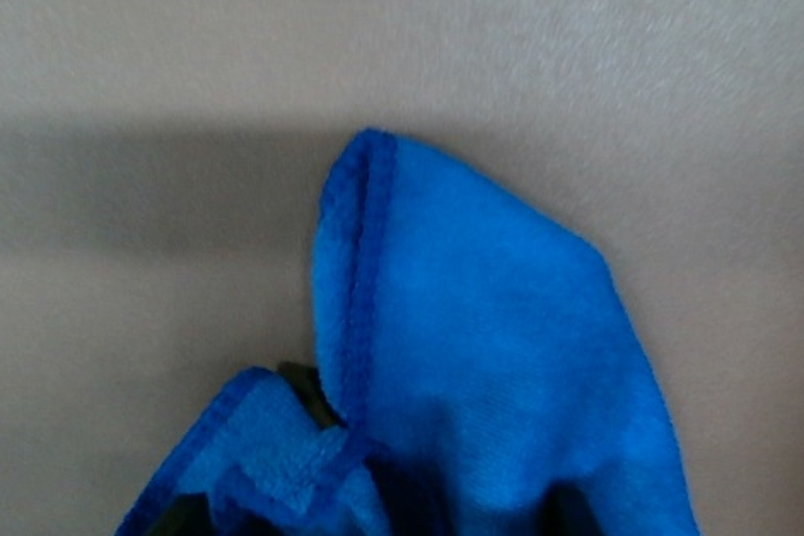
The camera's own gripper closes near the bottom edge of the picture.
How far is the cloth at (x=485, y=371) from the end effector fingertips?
5.2 cm
